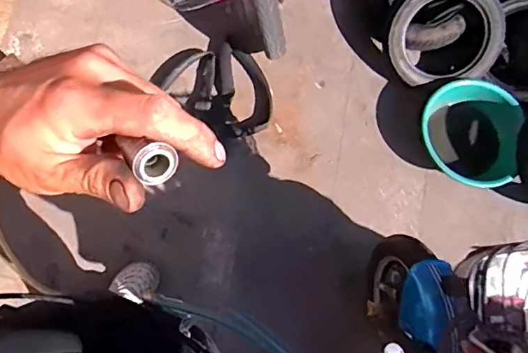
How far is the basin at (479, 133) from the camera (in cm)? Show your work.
Edges: (473, 79), (473, 187)
True size ≈ 35.0 cm
Size in pixels = 187 − 79 = 108 px
Focal length ≈ 480 px
Distance from the camera = focal length × true size / size in pixels = 480 × 35.0 / 108 = 155.6 cm
